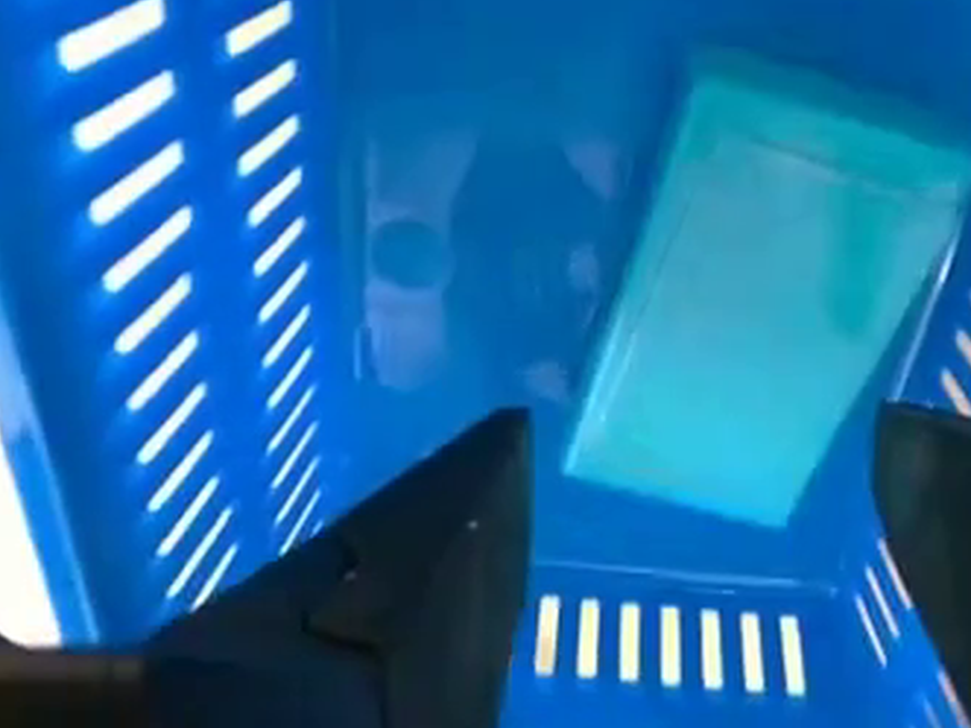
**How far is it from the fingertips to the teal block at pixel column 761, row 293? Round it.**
Distance is 2 cm.

